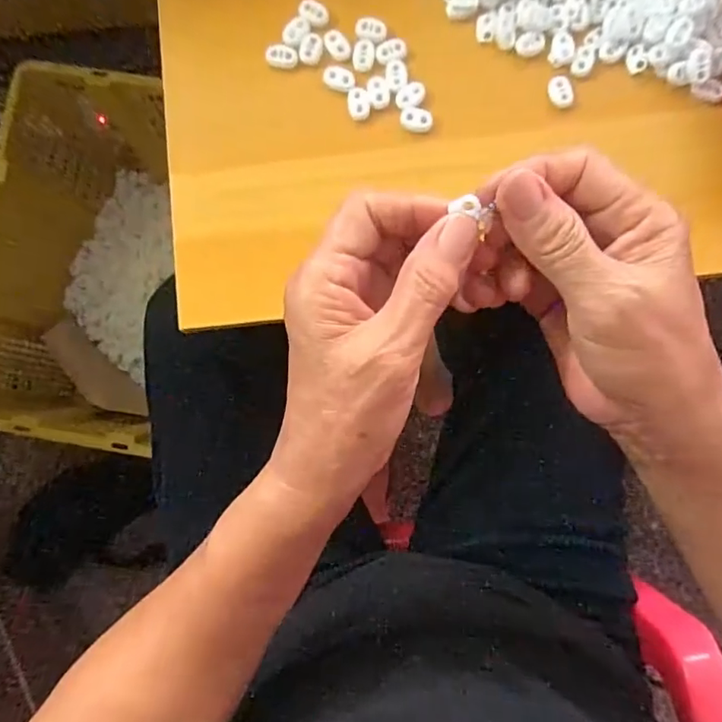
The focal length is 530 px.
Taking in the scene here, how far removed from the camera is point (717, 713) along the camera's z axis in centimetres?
36.1

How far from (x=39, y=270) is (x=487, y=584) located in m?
0.73

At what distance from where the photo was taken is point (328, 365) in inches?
8.09

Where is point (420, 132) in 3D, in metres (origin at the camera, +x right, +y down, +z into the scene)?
(0.042, -0.161, 0.371)

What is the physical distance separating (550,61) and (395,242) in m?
0.25

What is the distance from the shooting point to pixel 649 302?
0.19 m

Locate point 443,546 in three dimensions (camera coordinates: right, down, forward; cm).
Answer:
(6.4, 14.4, 41.0)

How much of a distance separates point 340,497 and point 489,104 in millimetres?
297

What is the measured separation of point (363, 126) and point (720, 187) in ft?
0.82

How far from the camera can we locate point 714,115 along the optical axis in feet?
1.20

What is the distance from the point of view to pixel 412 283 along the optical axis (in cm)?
20.2

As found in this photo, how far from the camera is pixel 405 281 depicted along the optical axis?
205mm

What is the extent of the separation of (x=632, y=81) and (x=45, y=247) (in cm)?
76.1

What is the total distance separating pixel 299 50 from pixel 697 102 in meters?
0.28

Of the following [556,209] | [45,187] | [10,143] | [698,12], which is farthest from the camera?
[45,187]

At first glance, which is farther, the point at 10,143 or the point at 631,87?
the point at 10,143

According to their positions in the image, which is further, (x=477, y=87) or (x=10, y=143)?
(x=10, y=143)

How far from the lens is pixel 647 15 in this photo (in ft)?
1.20

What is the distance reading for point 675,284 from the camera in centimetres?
19.7

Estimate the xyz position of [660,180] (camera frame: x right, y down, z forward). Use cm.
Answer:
(21.0, -12.7, 37.1)

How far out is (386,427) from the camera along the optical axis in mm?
209

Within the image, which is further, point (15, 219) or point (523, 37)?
point (15, 219)

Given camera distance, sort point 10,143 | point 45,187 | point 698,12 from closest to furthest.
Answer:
1. point 698,12
2. point 10,143
3. point 45,187
